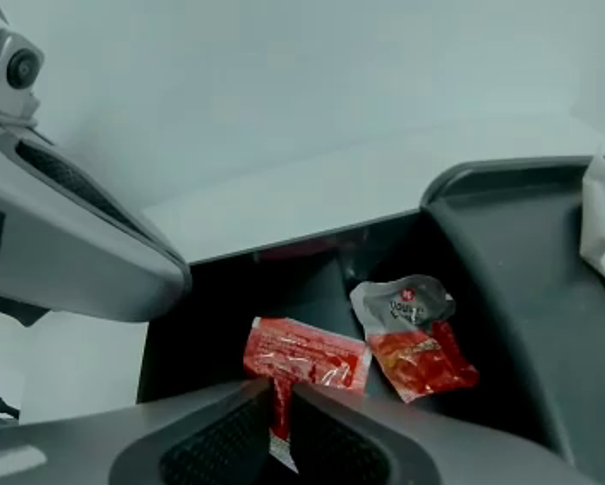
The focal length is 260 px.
sensor-to-point at (x=215, y=396) distance: 82 millimetres.
range to the point at (x=520, y=201): 92 millimetres.
depth of the point at (x=288, y=17): 178 millimetres.
more distant of the point at (x=160, y=256) / the point at (x=429, y=345): The point at (x=429, y=345).
the point at (x=508, y=275) to the point at (x=429, y=345) straight line: 52 millimetres.
the point at (x=372, y=408) z-depth: 75 millimetres.
estimated depth of the point at (x=508, y=275): 72 millimetres.
